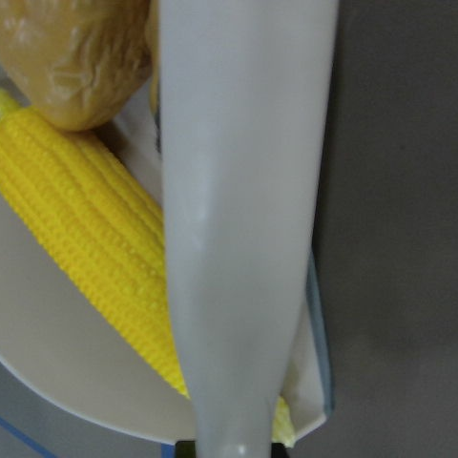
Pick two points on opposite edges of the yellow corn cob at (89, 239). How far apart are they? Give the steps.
Actual size ≈ 5.1 cm
Endpoints: (59, 266), (145, 192)
Size in pixels = √((145 - 59)² + (266 - 192)²) = 113 px
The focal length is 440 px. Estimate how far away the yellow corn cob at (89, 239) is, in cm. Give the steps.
Depth = focal length · actual size / size in pixels = 440 · 5.1 / 113 = 19.9 cm
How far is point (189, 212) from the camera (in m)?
0.12
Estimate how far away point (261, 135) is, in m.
0.11
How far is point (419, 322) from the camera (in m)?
0.16
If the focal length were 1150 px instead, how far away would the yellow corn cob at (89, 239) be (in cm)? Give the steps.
Depth = focal length · actual size / size in pixels = 1150 · 5.1 / 113 = 51.9 cm
